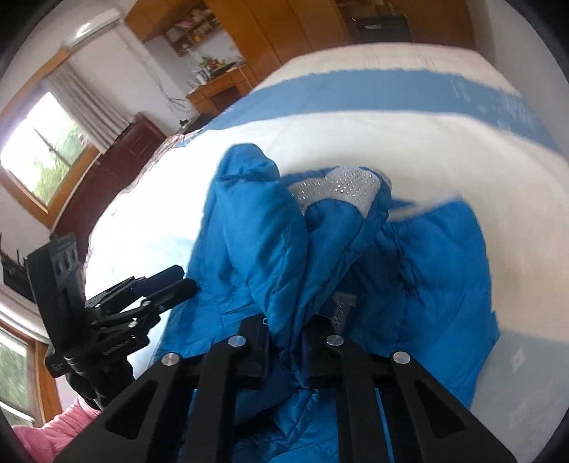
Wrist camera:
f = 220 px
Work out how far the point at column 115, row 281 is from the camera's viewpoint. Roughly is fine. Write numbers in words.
four hundred thirty-seven millimetres
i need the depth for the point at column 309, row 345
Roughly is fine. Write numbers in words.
eighty-one millimetres
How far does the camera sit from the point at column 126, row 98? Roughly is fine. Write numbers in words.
one thousand six hundred forty-six millimetres
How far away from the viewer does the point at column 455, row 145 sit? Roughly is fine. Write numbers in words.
two hundred thirty millimetres
